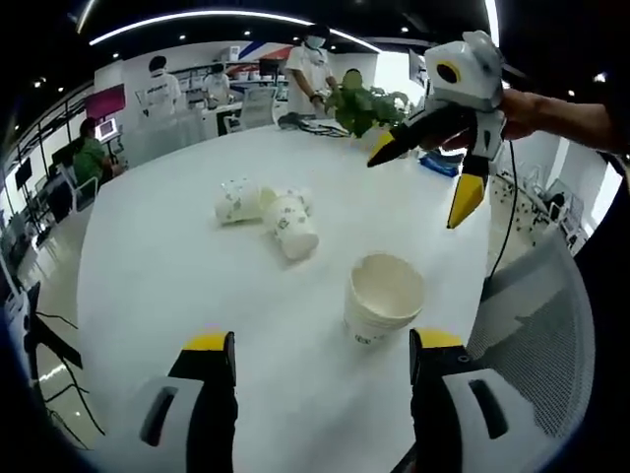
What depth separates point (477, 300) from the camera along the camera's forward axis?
276mm

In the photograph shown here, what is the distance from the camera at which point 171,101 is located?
141.0 centimetres

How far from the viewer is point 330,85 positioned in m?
1.47

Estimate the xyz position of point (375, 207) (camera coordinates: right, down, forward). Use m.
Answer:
(0.126, -0.068, 0.463)

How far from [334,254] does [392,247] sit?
0.11 metres

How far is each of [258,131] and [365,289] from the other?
107.4 cm

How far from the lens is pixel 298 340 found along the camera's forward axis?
0.743 ft

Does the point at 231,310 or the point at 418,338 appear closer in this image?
the point at 418,338

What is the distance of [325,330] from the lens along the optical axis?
24.0 cm

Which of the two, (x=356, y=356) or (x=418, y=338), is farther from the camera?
(x=356, y=356)

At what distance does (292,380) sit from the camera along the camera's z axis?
0.617 ft

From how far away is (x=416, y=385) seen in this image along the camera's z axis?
6.3 cm

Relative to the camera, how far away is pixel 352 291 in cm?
16.8

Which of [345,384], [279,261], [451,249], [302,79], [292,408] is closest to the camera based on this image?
[292,408]

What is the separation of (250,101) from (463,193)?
96.27 inches

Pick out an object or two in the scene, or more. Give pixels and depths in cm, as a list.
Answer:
- counter [178, 286]: 26.0 cm

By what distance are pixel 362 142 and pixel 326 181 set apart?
0.42 meters

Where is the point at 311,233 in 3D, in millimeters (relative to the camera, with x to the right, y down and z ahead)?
(-12, -6, 299)
